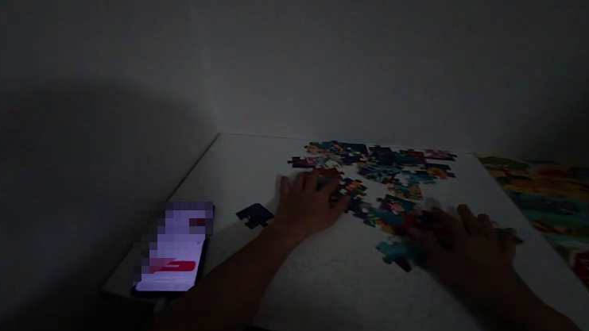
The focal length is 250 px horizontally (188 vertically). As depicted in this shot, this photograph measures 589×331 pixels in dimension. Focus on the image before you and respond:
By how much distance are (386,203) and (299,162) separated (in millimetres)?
186

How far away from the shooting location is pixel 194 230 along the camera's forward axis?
388mm

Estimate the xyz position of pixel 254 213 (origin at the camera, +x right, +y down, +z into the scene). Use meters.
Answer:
(-0.067, 0.104, 0.403)

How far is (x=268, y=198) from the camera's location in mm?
430

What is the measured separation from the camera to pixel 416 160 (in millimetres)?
557

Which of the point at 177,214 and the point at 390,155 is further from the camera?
the point at 390,155

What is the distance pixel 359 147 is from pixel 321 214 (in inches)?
11.03

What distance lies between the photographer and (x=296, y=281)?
31.2 centimetres

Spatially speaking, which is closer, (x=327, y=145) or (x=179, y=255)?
(x=179, y=255)

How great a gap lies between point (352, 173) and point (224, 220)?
0.877 feet

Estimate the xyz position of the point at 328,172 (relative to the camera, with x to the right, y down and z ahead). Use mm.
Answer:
(62, 16, 495)

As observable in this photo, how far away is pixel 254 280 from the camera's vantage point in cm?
29.4

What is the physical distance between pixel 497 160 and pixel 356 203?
36.0cm

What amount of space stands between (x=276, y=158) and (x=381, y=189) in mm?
214

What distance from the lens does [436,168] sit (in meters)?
0.540

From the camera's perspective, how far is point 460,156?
22.97 inches

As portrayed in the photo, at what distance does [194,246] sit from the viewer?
12.97 inches

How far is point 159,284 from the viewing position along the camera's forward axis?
28.3cm

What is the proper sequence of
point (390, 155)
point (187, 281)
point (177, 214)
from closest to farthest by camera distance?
point (187, 281)
point (177, 214)
point (390, 155)

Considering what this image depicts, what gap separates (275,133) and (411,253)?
0.400 metres

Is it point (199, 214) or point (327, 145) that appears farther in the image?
point (327, 145)

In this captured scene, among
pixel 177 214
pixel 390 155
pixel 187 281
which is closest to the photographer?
pixel 187 281

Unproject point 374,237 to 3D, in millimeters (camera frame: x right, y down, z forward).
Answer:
(112, 137, 385)
